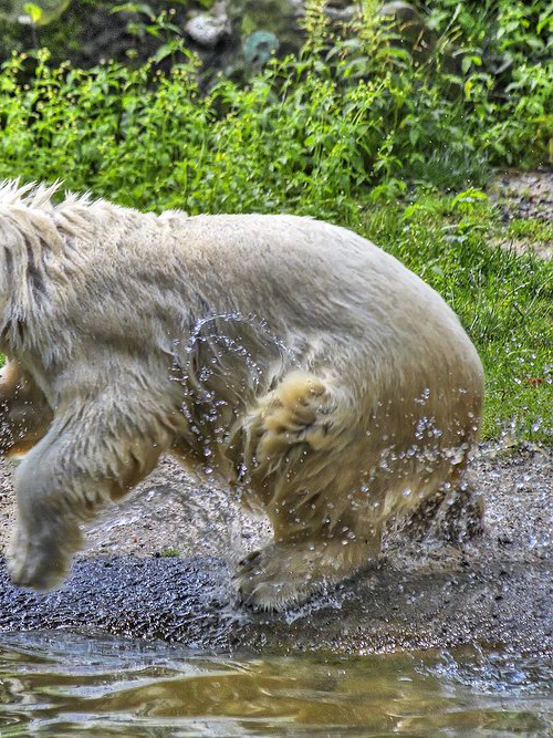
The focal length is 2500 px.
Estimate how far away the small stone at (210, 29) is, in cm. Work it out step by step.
Edges: (184, 29), (230, 29)
Real size ≈ 36.6 cm
Apparent size = 230 - 184 = 46 px
Depth = focal length · real size / apparent size = 2500 · 36.6 / 46 = 1989.1 cm
